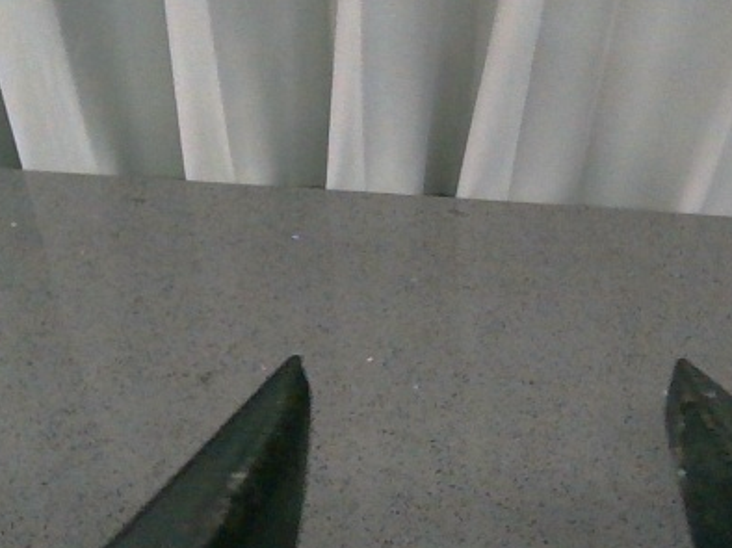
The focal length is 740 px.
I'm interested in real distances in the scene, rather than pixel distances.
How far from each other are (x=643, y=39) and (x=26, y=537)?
534mm

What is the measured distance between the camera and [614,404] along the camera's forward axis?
458 mm

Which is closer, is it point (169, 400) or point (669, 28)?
point (169, 400)

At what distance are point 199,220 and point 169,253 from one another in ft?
0.172

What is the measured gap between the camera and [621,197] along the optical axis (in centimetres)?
65.8

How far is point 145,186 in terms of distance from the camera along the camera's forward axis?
0.694 metres

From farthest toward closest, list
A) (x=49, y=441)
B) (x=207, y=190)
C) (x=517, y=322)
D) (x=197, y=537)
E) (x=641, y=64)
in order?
(x=207, y=190), (x=641, y=64), (x=517, y=322), (x=49, y=441), (x=197, y=537)

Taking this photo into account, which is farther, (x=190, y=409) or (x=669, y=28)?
(x=669, y=28)

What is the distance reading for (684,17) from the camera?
1.810ft

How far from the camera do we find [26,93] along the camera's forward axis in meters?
0.662

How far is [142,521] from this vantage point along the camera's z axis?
2.81 inches

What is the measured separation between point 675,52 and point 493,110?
152 millimetres

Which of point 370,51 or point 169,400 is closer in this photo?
point 169,400

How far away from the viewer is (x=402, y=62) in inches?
23.18

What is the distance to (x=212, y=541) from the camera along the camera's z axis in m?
0.069

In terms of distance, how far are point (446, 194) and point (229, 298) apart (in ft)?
0.781

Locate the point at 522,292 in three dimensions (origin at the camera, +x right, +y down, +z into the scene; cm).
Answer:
(11.8, 1.4, 55.5)

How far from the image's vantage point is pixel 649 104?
0.600m

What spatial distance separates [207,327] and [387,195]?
22.7 cm

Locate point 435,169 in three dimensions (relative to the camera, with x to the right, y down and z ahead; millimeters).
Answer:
(64, -95, 670)

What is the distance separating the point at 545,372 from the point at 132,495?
0.257 m

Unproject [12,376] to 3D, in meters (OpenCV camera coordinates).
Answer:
(-0.225, 0.064, 0.489)

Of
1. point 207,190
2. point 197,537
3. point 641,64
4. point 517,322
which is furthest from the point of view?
point 207,190
